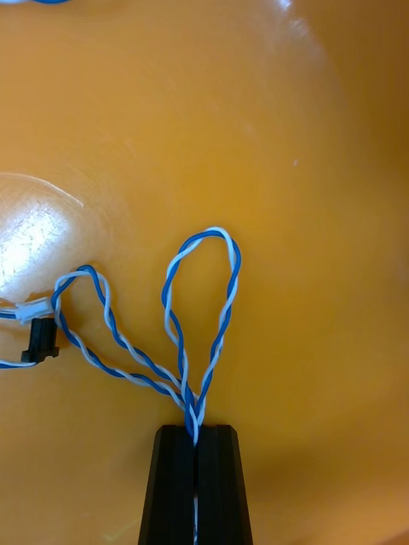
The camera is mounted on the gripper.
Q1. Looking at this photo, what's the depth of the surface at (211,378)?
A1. 9.0cm

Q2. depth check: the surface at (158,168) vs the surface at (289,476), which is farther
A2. the surface at (289,476)

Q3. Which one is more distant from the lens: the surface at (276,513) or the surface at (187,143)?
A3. the surface at (276,513)

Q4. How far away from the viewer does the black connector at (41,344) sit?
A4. 8.1cm

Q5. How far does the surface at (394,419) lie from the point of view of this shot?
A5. 9.3cm

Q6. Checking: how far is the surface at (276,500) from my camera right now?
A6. 10.3cm

